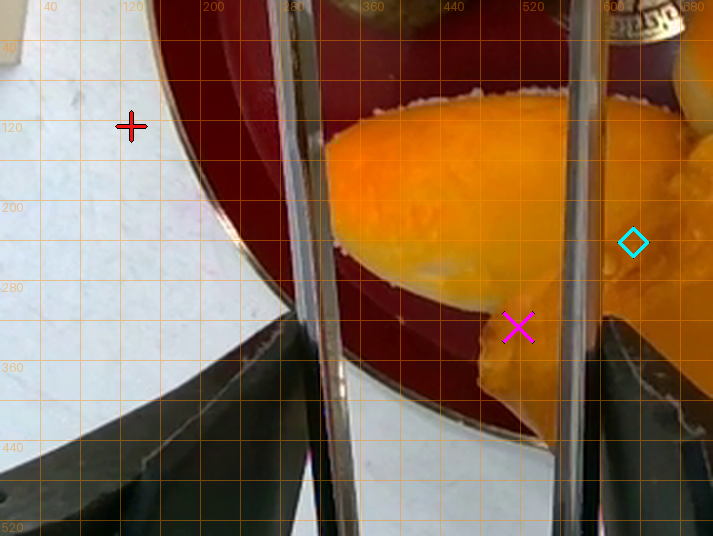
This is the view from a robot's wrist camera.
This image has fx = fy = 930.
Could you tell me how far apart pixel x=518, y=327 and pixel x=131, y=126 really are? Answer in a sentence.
As the crow flies, pixel x=518, y=327 to pixel x=131, y=126 is 0.191m.
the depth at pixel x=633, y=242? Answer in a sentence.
In camera coordinates, pixel x=633, y=242 has a depth of 0.195m.
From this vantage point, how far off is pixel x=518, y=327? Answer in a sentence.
By my estimate, pixel x=518, y=327 is 0.206m from the camera.
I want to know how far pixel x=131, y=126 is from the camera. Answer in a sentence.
Looking through the camera, pixel x=131, y=126 is about 0.344m away.
